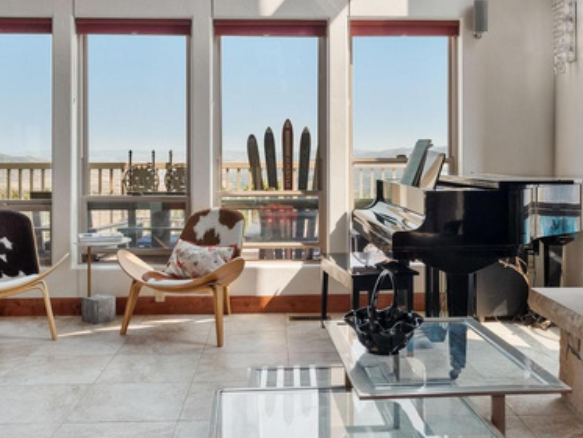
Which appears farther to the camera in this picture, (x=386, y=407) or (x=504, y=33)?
(x=504, y=33)

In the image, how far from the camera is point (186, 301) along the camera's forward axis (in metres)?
5.45

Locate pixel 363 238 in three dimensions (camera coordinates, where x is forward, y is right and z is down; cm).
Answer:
(528, 55, 13)

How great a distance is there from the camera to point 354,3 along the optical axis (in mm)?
5343

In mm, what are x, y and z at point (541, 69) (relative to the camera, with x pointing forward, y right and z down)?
(5409, 1980, -1195)

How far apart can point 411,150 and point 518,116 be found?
89 centimetres

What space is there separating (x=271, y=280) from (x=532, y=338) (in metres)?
1.97

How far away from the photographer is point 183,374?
3949mm

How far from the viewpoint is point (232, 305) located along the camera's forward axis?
215 inches

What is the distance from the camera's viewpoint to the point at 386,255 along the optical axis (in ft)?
14.8

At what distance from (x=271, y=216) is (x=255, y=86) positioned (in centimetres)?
105

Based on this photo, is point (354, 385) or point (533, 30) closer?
point (354, 385)

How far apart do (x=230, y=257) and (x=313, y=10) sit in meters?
2.01

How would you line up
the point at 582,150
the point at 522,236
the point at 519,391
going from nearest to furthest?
the point at 519,391 < the point at 522,236 < the point at 582,150

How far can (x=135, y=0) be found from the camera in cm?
532

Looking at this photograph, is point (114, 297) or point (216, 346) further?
point (114, 297)

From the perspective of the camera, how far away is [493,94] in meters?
5.43

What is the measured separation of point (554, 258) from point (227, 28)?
301 cm

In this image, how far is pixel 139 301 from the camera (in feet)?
17.8

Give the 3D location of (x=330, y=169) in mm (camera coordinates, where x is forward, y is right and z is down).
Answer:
(5507, 313, -408)

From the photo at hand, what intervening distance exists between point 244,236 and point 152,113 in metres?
1.25

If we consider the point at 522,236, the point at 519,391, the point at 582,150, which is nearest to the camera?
the point at 519,391

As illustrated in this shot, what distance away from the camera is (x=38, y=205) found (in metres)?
5.62
